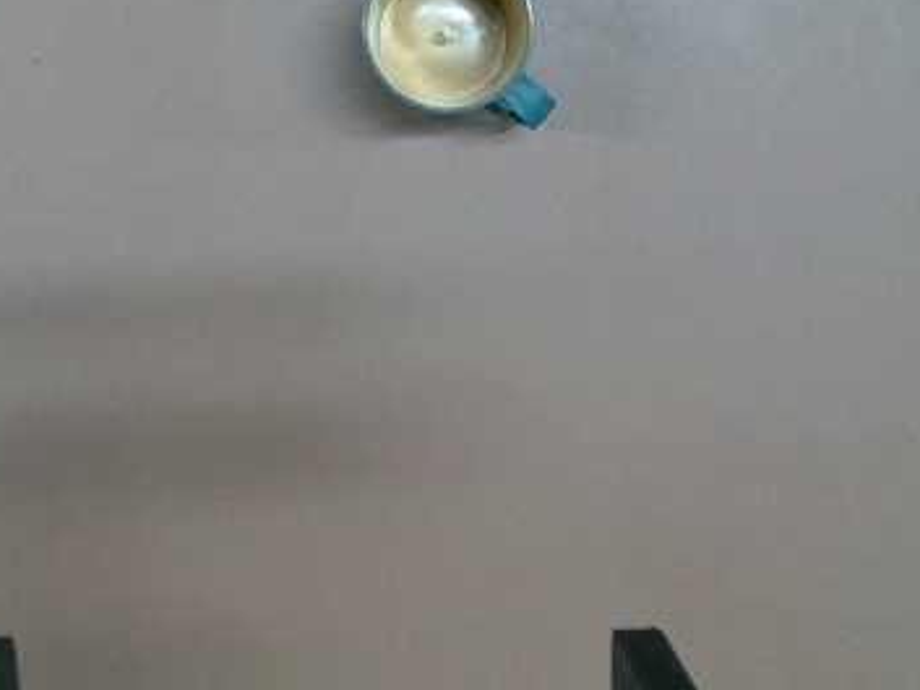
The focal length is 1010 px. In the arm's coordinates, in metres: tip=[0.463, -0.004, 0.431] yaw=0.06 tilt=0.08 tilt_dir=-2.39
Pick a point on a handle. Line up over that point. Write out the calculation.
Handle: pixel (527, 105)
Spot straight below the gripper: (405, 259)
Offset right in the image: about 0.068 m
Offset up in the image: about 0.088 m
Image right, in the arm's axes = (cos(yaw), sin(yaw)) = (cos(0.06), sin(0.06)) = (0.998, 0.060)
Image up, in the arm's axes = (-sin(yaw), cos(yaw)) = (-0.060, 0.998)
Move = offset right * image right + offset up * image up = 0.068 * (0.998, 0.060) + 0.088 * (-0.060, 0.998) = (0.063, 0.092) m
New position = tip + move = (0.463, -0.004) + (0.063, 0.092) = (0.526, 0.088) m
Distance to move = sqrt(0.063^2 + 0.092^2) = 0.112 m
Already lined up (within 0.02 m)? 0.112 >= 0.02, so no
